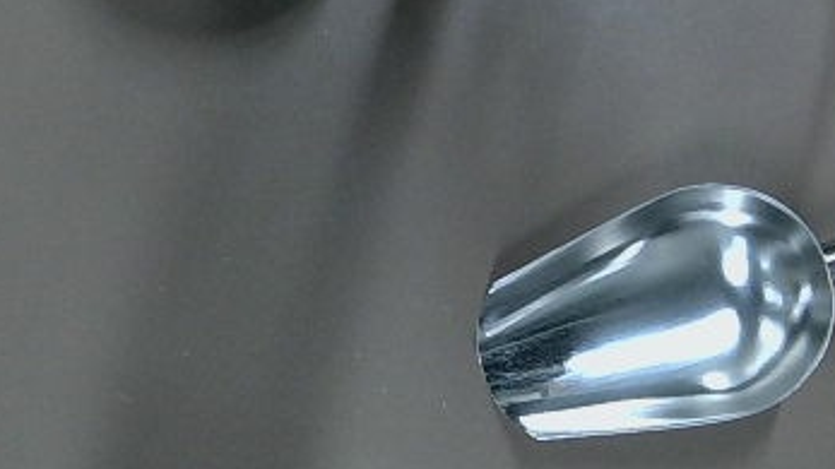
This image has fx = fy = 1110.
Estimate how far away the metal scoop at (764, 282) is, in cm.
45.5
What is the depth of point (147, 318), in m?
0.487
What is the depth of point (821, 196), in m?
0.501
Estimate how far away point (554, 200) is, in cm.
49.7
